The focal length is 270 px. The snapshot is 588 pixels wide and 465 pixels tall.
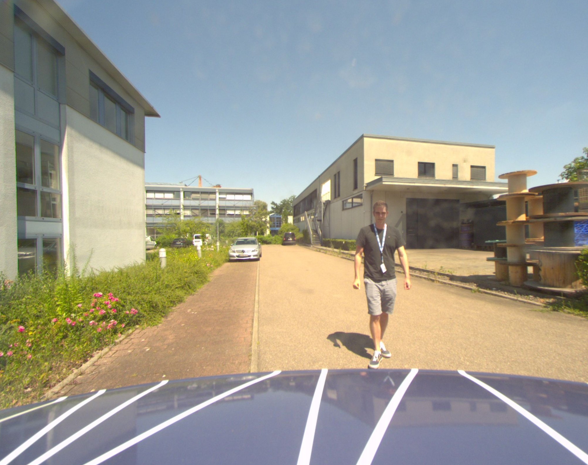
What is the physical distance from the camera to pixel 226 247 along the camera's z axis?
2078 centimetres

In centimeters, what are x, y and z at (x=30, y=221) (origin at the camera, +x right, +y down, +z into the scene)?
(-835, -36, 969)

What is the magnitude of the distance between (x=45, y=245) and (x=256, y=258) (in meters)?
8.62

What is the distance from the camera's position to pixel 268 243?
41.4 m

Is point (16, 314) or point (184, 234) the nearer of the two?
point (16, 314)

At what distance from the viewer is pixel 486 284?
6.74 m

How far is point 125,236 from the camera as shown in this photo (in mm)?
14303

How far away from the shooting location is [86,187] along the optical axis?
11556mm

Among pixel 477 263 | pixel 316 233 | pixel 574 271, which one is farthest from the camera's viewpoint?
pixel 316 233

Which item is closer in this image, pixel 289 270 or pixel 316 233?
pixel 289 270

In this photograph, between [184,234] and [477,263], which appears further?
[184,234]

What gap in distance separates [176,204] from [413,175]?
41.7 meters

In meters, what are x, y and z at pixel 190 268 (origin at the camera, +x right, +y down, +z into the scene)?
(-3.24, 1.17, 8.99)

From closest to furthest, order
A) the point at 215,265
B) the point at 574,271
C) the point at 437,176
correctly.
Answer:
the point at 574,271 → the point at 215,265 → the point at 437,176

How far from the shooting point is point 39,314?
4615 mm

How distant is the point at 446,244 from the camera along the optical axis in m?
21.6

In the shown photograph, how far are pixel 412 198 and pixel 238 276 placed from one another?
16128 mm

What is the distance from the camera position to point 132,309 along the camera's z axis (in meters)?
5.00

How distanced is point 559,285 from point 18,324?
9388 mm

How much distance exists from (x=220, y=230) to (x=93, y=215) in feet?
82.3

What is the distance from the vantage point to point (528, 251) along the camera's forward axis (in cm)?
564

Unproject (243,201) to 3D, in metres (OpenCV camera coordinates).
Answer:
(-9.11, -5.73, 51.88)

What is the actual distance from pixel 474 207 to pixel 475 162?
12.9 feet
